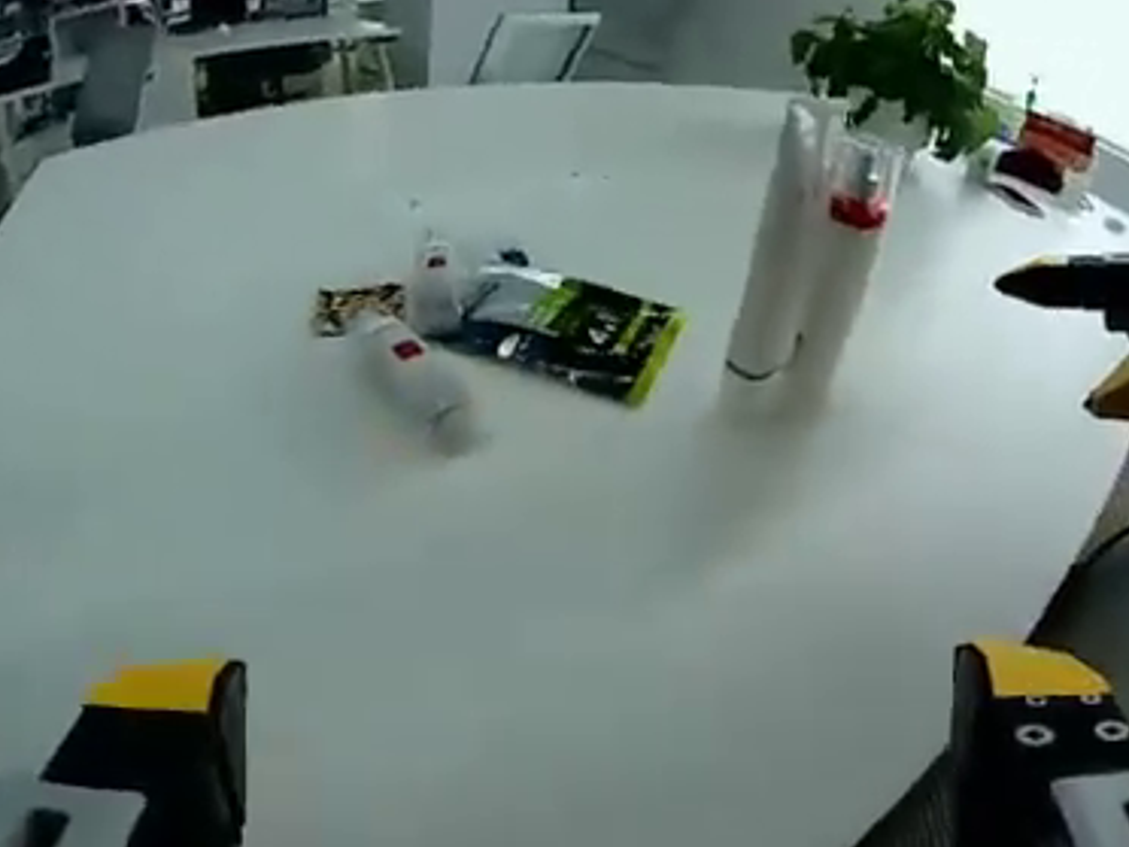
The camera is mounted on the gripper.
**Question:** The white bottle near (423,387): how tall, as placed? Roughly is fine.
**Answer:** About 3 cm

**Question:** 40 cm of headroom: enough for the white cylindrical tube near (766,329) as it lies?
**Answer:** Yes

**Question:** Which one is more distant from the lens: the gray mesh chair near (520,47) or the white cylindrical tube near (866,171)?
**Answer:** The gray mesh chair

